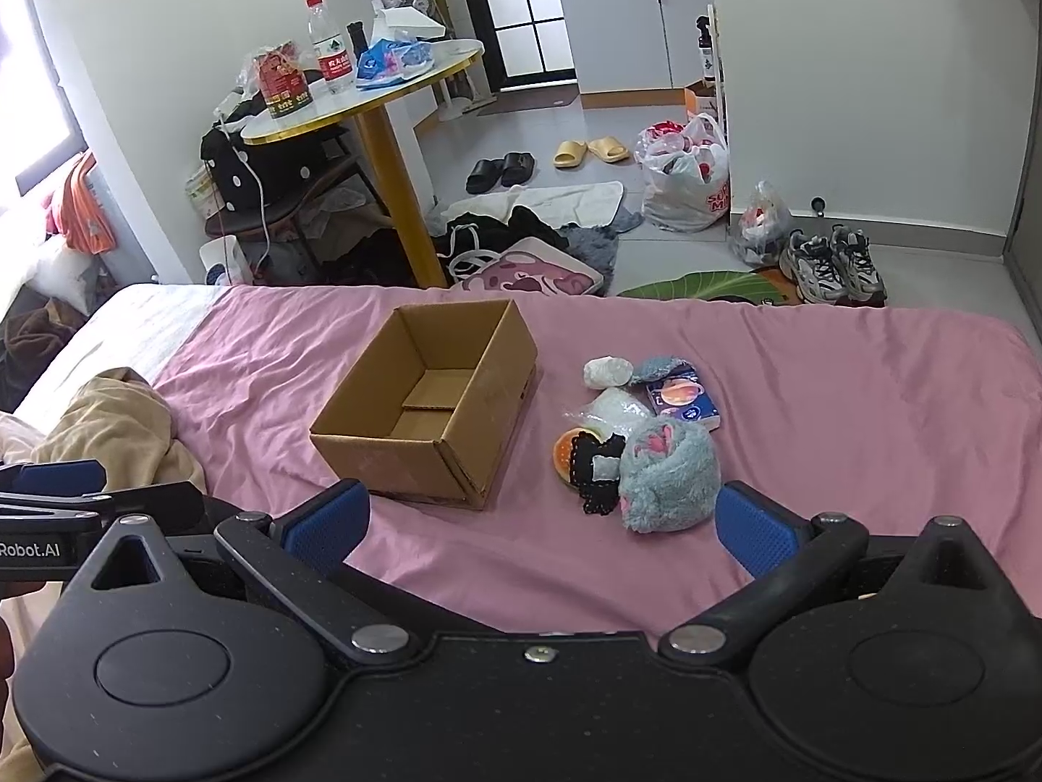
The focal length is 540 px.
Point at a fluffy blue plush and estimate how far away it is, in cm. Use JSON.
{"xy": [671, 478], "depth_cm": 39.7}
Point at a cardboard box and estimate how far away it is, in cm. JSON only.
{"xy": [422, 416], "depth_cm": 59.2}
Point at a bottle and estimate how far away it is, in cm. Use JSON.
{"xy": [329, 46], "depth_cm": 90.0}
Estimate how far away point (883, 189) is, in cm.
125.0
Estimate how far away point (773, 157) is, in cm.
132.5
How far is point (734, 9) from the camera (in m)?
1.080
